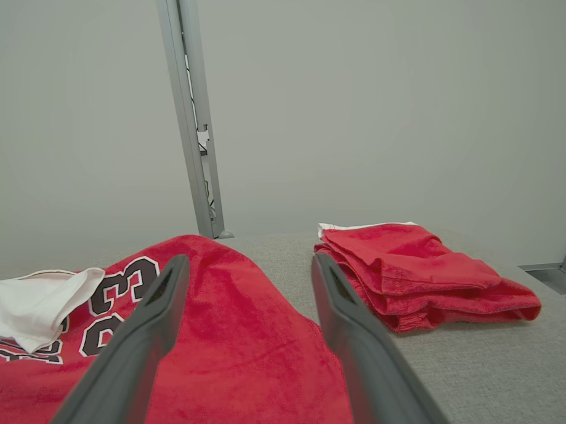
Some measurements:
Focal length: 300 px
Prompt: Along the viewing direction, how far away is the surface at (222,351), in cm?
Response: 23.6 centimetres

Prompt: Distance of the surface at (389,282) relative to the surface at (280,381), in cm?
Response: 11.6 centimetres

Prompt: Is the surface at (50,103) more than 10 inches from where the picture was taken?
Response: yes

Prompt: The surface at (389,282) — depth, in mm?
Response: 253 millimetres

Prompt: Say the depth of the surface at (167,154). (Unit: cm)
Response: 67.8 centimetres

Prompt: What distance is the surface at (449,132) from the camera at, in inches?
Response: 29.4 inches

